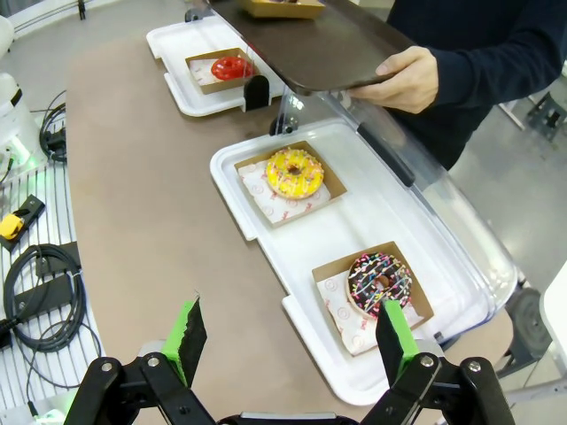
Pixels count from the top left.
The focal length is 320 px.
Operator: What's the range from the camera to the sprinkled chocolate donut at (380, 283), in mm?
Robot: 421 mm
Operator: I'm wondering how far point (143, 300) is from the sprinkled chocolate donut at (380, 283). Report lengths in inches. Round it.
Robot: 13 in
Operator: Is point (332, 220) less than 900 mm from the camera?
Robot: yep
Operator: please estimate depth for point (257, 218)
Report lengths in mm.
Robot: 493 mm
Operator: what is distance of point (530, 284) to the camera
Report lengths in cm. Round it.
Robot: 154 cm
